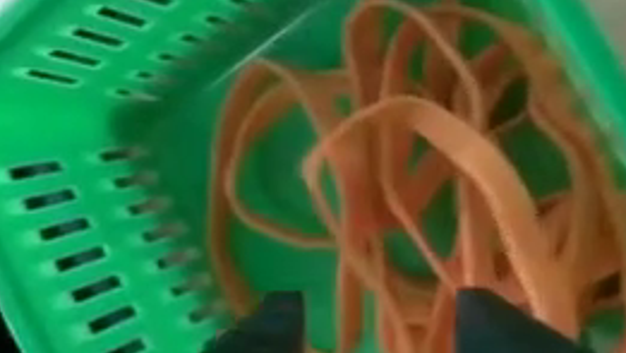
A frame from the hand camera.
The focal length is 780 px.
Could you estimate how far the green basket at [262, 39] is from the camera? 6.8 inches
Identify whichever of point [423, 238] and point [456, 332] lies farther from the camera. point [423, 238]
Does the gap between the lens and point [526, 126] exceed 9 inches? no
